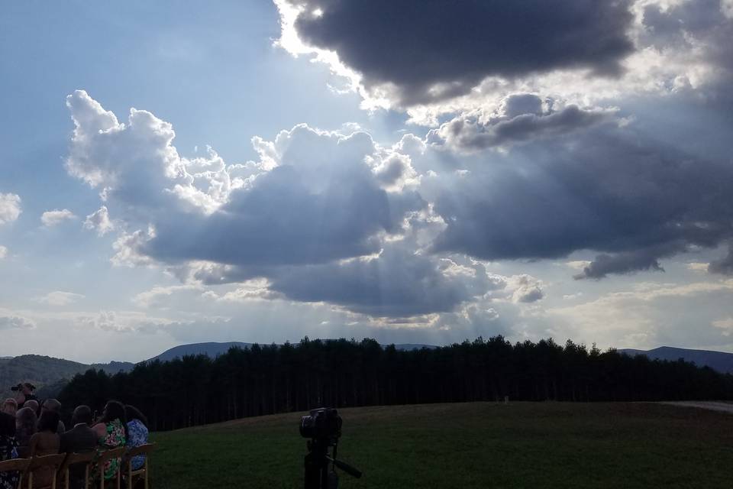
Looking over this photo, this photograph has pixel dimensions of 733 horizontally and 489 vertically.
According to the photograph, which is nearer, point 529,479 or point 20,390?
point 20,390

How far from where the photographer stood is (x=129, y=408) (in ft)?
40.4

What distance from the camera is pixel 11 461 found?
758cm

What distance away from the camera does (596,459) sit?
25172 millimetres

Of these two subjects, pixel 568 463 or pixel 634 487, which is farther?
pixel 568 463

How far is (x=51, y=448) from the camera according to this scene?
9.49 meters

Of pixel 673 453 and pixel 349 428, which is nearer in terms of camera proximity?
pixel 673 453

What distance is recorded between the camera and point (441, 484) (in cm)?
1972

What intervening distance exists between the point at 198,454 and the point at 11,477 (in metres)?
20.9

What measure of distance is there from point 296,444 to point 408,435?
645 centimetres

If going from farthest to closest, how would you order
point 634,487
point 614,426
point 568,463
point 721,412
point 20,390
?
point 721,412 → point 614,426 → point 568,463 → point 634,487 → point 20,390

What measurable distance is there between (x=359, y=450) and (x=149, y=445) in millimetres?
19547

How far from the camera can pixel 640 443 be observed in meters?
31.0

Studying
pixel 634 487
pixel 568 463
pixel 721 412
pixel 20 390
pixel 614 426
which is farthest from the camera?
pixel 721 412

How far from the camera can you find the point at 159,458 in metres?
27.8

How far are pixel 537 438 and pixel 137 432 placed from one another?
26.6m

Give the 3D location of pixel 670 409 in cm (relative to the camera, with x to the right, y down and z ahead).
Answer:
(2594, 1403, 5456)

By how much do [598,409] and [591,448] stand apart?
93.1 ft

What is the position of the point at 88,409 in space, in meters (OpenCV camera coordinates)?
(-4.60, 2.74, 10.62)

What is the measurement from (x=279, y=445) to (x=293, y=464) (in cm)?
872

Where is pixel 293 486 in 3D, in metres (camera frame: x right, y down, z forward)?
(-2.19, 7.26, 19.22)

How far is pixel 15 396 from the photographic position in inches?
584

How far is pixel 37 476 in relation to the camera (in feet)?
28.8
